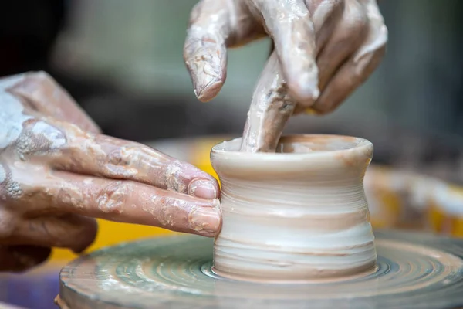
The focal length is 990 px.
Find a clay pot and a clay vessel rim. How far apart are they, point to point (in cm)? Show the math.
Clay pot: pixel (294, 210), depth ≈ 49.3 cm
Clay vessel rim: pixel (282, 155), depth ≈ 48.5 cm
Gap in the image plane ≈ 2.8 cm
Depth gap = 49.3 - 48.5 = 0.8 cm
Total distance = √(gap in the image plane² + depth gap²) = √(2.8² + 0.8²) = 2.9 cm
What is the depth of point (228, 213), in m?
0.51
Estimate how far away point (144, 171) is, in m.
0.54
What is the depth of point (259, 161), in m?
0.49
